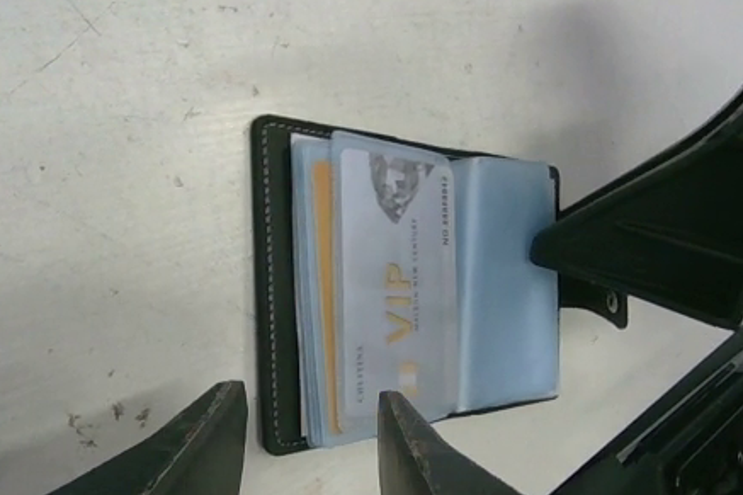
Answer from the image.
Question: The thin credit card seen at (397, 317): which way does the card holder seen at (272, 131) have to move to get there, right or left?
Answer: Right.

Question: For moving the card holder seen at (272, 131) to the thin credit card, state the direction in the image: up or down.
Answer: Down.

